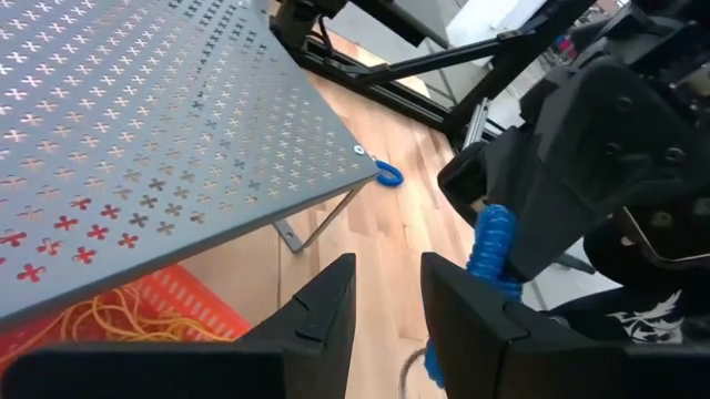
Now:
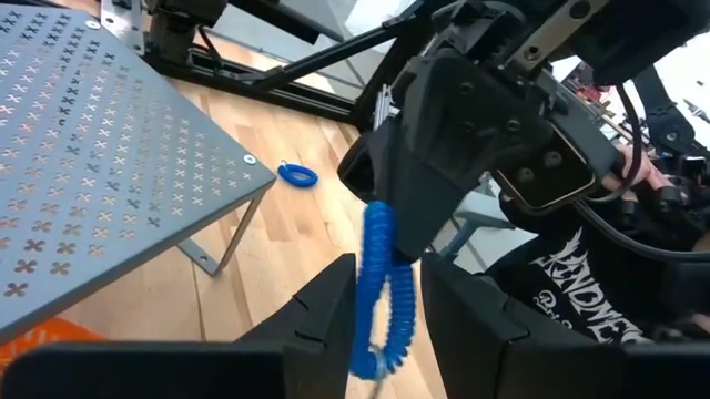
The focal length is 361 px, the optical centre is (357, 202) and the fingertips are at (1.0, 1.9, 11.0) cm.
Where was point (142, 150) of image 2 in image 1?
[250, 126]
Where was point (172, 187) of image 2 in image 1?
[272, 168]
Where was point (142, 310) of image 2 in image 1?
[228, 270]
